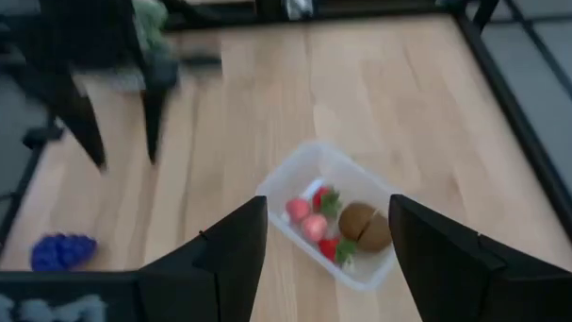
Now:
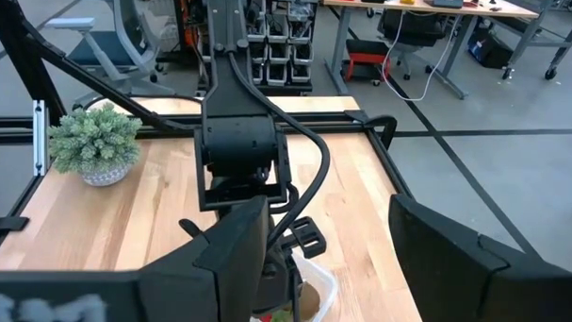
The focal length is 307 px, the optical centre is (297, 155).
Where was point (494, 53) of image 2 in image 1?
out of view
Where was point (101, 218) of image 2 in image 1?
[137, 128]
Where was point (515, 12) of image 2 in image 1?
out of view
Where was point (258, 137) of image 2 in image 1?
moved
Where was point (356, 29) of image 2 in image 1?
out of view
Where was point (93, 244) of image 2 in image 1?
[132, 156]
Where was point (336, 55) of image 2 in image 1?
out of view
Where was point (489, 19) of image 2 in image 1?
out of view
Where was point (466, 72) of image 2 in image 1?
out of view
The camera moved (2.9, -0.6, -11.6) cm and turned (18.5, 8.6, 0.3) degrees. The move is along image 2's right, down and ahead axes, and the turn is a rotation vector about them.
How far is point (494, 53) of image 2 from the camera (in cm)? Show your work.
In image 1: out of view, so can't triangulate
Estimated depth ≈ 340.5 cm
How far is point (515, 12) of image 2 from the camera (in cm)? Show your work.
In image 1: out of view, so can't triangulate
Estimated depth ≈ 243.4 cm
